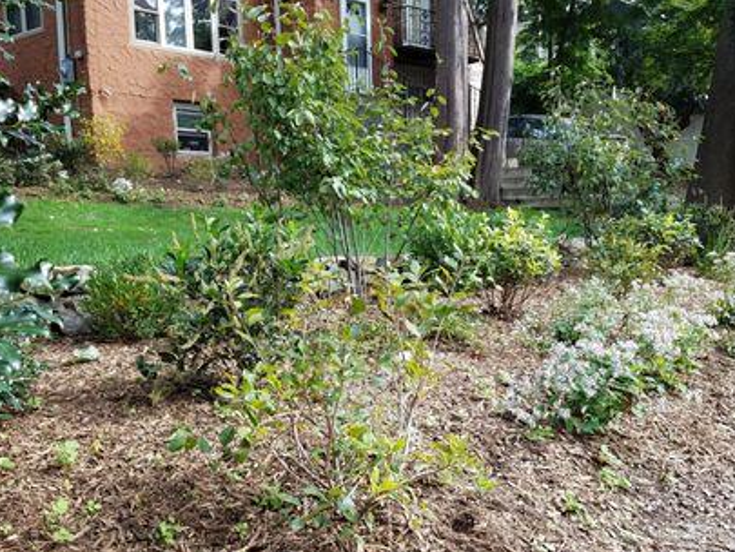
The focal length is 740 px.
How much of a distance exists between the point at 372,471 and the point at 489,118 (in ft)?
32.7

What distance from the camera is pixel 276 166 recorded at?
4003 mm

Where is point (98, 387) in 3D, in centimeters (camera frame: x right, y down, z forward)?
(-114, 47, 313)

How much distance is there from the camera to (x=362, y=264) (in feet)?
14.9

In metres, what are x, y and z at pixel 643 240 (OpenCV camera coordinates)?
(2.43, -0.31, 6.58)

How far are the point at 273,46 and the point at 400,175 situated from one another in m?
0.99

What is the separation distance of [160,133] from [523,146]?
862cm

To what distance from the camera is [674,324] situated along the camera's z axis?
3854 millimetres

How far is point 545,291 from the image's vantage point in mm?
5563

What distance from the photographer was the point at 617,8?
20.1m

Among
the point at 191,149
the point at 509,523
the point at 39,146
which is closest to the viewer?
the point at 39,146

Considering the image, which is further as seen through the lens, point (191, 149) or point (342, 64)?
point (191, 149)

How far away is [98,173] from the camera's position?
36.0ft

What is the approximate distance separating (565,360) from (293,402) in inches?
51.6

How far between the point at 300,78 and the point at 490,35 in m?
8.18

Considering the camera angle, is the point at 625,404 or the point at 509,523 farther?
the point at 625,404

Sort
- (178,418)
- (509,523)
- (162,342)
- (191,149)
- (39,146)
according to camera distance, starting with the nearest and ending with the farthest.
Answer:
(39,146) → (509,523) → (178,418) → (162,342) → (191,149)

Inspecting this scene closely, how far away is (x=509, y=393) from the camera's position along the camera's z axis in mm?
3078

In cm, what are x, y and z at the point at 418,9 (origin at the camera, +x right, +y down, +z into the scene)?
(126, -659, 1841)

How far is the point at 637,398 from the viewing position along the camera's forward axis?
11.0 feet

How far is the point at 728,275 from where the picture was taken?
17.7ft

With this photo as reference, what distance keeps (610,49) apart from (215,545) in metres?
21.3

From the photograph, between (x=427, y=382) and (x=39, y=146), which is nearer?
(x=39, y=146)
